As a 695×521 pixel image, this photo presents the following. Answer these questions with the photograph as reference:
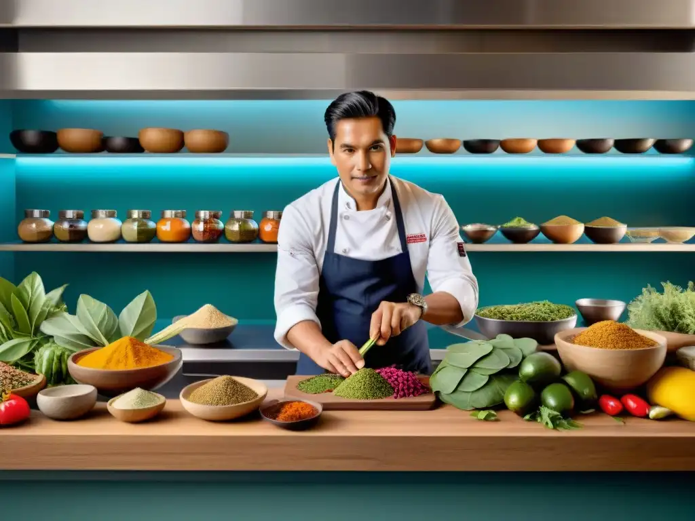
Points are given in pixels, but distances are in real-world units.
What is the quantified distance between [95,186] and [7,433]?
2810 mm

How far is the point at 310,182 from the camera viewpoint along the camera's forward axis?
3928 millimetres

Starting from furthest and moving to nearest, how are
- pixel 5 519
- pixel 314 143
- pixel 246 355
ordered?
1. pixel 314 143
2. pixel 246 355
3. pixel 5 519

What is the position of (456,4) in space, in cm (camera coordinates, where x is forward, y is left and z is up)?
(329, -57, 135)

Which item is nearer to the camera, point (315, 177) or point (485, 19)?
point (485, 19)

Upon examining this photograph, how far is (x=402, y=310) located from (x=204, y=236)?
1.90 meters

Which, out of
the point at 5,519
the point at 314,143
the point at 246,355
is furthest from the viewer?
the point at 314,143

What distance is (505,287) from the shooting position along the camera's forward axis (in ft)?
13.1

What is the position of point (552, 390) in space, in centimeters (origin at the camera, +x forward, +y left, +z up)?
(146, -48, -31)

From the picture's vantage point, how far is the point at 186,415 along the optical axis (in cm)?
151

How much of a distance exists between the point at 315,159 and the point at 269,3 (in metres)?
0.98

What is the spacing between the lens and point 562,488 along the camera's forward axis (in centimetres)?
142

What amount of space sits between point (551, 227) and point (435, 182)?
2.58ft

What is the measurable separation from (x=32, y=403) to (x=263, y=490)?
65 centimetres

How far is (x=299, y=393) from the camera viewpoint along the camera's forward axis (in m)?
1.62

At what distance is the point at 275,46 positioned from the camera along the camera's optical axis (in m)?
3.56

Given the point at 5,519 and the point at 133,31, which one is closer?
the point at 5,519

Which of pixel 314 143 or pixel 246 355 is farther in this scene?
pixel 314 143

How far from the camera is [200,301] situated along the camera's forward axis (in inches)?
157

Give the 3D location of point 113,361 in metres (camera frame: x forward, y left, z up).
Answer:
(1.60, 0.60, -0.26)

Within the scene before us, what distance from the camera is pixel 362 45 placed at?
11.5 feet

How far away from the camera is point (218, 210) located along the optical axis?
147 inches

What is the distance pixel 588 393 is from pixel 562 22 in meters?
2.47
